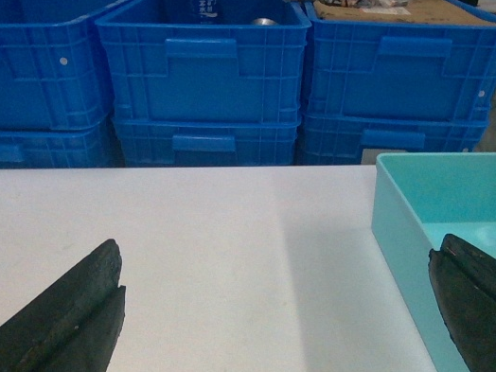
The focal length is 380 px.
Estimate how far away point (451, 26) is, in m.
0.57
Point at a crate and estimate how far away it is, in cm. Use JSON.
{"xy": [233, 70], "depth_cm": 57.8}
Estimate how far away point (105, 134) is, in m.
0.63
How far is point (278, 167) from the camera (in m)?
0.61
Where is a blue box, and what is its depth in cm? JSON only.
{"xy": [372, 70], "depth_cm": 61.1}
